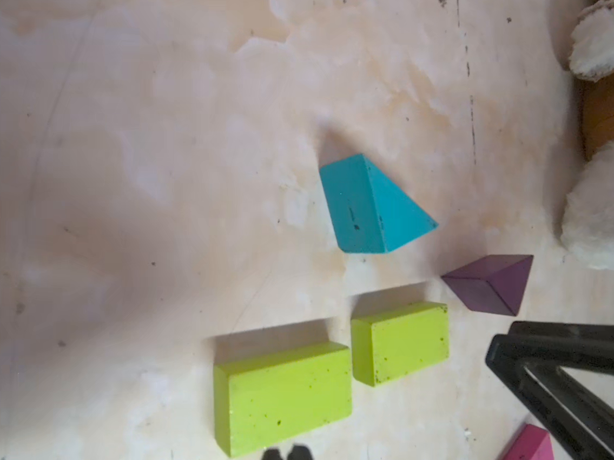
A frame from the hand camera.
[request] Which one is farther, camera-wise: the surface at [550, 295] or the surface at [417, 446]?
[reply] The surface at [550, 295]
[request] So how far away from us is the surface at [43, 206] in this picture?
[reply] 10.9 centimetres
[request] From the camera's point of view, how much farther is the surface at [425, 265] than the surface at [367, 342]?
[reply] 4.6 centimetres
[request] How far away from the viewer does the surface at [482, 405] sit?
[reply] 25.1 centimetres
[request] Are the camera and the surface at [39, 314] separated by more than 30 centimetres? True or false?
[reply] False
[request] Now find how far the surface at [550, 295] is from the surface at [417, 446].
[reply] 18.8 centimetres
